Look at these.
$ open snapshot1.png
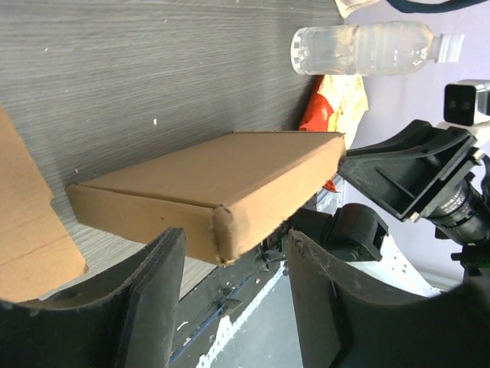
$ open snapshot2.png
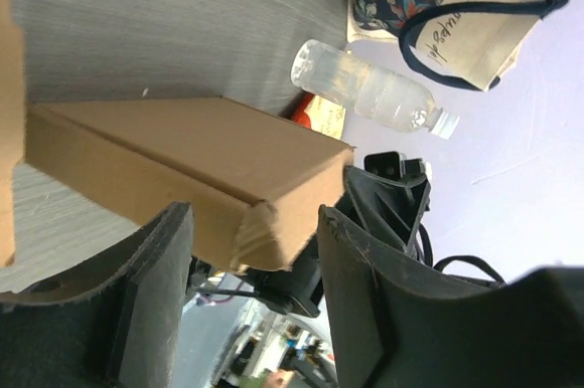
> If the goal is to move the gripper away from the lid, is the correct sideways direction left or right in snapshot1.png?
left
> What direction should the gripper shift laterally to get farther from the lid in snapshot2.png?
left
